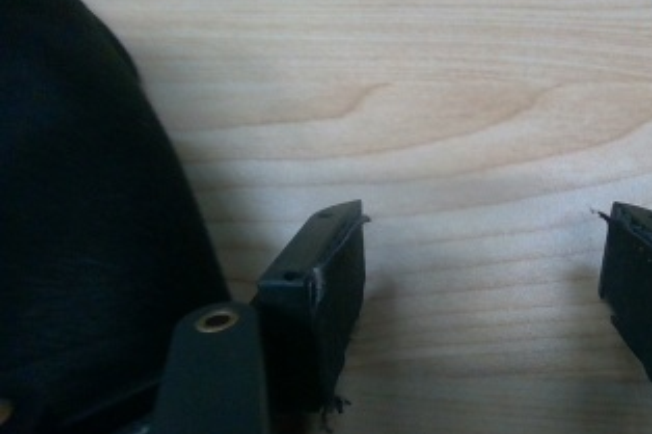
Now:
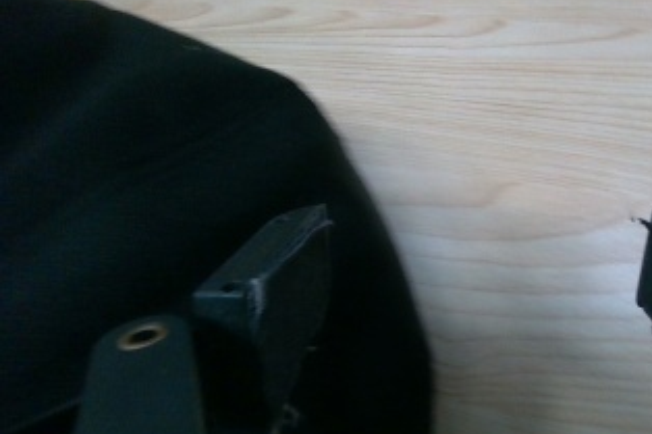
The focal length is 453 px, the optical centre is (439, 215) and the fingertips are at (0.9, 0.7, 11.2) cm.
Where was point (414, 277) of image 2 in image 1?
[247, 213]
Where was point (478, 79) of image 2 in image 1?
out of view
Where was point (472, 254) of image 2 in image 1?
[330, 175]
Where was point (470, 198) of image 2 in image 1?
[326, 108]
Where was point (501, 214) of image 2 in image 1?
[369, 123]
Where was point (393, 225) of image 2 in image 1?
[218, 153]
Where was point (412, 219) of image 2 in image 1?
[247, 142]
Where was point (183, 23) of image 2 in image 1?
out of view
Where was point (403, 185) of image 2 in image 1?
[237, 103]
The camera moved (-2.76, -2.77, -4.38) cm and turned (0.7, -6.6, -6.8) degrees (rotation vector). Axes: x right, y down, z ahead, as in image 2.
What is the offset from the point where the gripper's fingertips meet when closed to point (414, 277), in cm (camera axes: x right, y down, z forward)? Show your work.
In image 1: (247, 213)
Lens distortion: small
Corrected for the turn = (247, 213) rotated by (-0.7, 6.6, 6.8) degrees = (307, 200)
Disparity in x = 307 - 414 = -107 px
Pixels from centre = 307 - 439 = -132 px
Depth = (focal length * move right - pixels from centre * move ahead) / disparity = (453 * (-2.76) - (-132) * (-4.38)) / (-107) = (-1250.28 - 578.16) / (-107) = -1828.44 / (-107) = 17.1 cm
Right of the camera = (x - centre x) * depth / focal length = (414 - 439) * 17.1 / 453 = -0.9 cm
Down from the camera = (y - centre y) * depth / focal length = (277 - 215) * 17.1 / 453 = 2.3 cm
From the fingertips = (right, down, depth) - fingertips = (-0.9, 2.3, 17.1) - (0.9, 0.7, 11.2) = (-1.8, 1.6, 5.9) cm
Between the fingers? no
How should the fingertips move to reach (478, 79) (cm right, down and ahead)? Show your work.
In image 1: out of view, so can't triangulate
Depth by eye: about 21.9 cm
Right of the camera = (x - centre x) * depth / focal length = (478 - 439) * 21.9 / 453 = 1.9 cm
Down from the camera = (y - centre y) * depth / focal length = (79 - 215) * 21.9 / 453 = -6.6 cm
From the fingertips = (right, down, depth) - fingertips = (1.9, -6.6, 21.9) - (0.9, 0.7, 11.2) = (1.0, -7.3, 10.7) cm
Between the fingers? no
